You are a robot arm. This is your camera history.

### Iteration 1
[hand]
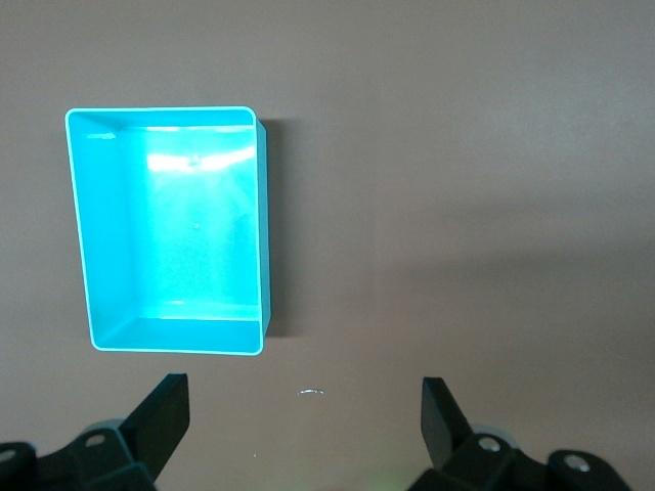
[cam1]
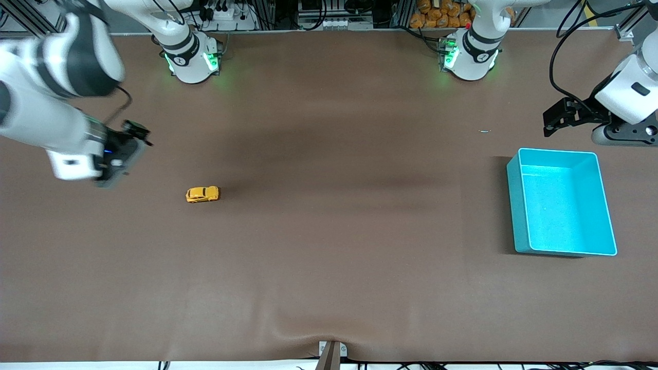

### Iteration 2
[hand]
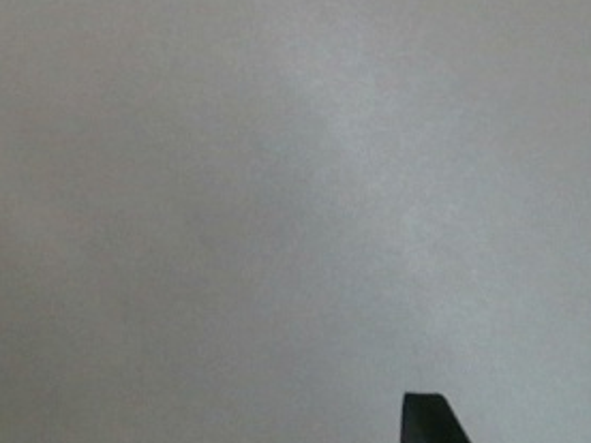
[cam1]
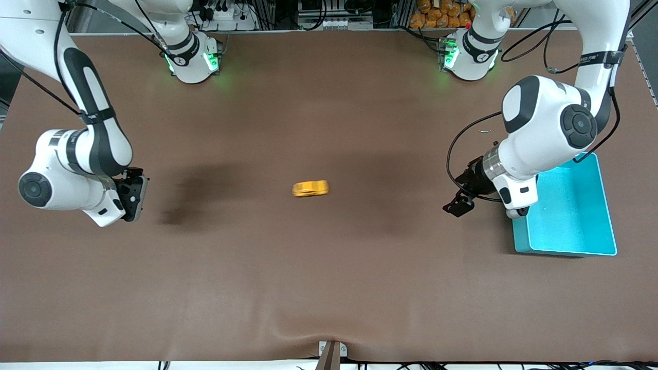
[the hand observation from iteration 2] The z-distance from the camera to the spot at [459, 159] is 42.9 cm.
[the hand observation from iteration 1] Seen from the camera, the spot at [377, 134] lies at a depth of 57.1 cm.
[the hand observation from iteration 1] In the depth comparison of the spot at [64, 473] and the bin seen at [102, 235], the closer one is the spot at [64, 473].
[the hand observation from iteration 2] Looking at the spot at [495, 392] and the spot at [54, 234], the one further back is the spot at [495, 392].
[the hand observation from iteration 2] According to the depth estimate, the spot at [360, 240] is 43.9 cm from the camera.
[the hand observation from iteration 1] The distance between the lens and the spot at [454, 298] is 61.0 cm.
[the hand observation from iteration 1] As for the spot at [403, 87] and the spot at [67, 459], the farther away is the spot at [403, 87].
